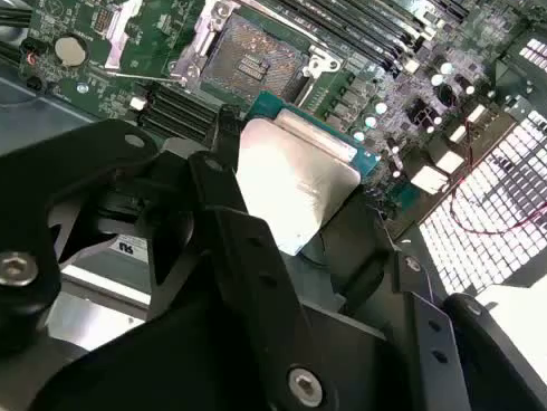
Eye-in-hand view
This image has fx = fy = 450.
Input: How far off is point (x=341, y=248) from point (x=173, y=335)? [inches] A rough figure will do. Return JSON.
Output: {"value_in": 3}
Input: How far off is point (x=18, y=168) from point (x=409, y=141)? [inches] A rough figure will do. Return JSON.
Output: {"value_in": 12}
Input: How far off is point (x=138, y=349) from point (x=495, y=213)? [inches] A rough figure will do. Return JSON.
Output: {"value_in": 11}
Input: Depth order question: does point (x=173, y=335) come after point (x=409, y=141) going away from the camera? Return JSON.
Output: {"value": false}
